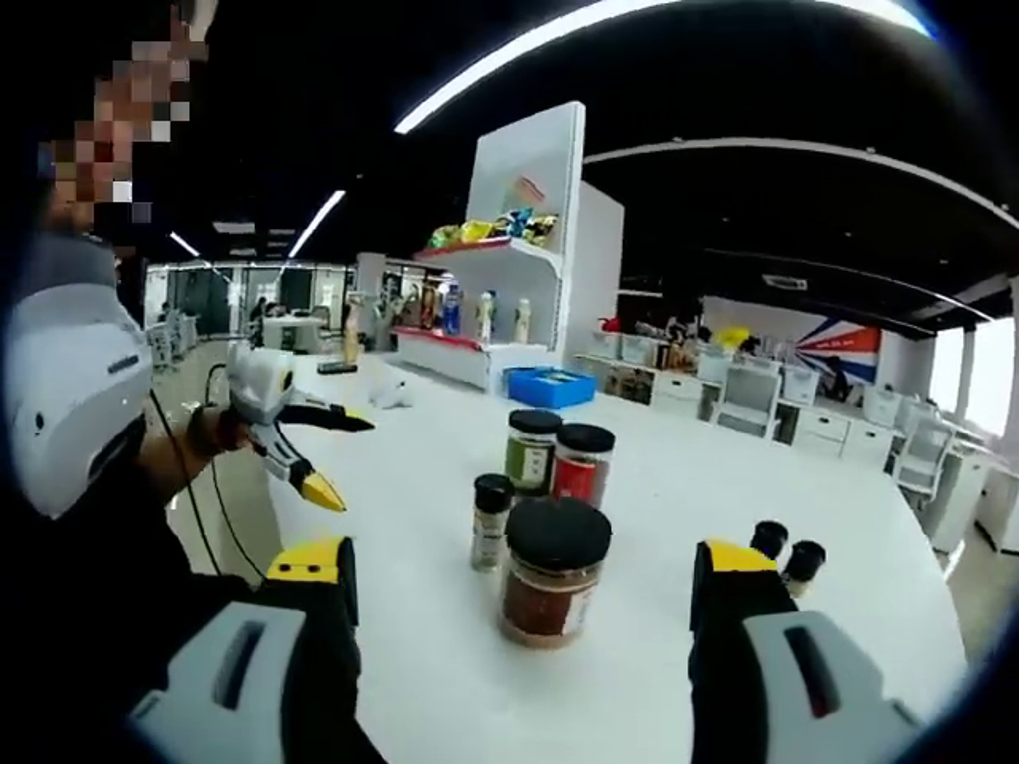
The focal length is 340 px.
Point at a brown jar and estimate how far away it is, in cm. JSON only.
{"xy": [553, 570], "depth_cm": 21.0}
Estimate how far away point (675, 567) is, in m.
0.35
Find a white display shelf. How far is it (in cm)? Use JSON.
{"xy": [510, 249], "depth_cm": 112.0}
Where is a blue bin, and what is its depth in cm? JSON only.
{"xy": [554, 387], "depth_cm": 101.7}
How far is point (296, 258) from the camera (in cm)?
563.8
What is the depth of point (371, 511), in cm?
40.4
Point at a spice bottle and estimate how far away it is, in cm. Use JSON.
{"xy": [492, 521], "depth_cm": 31.7}
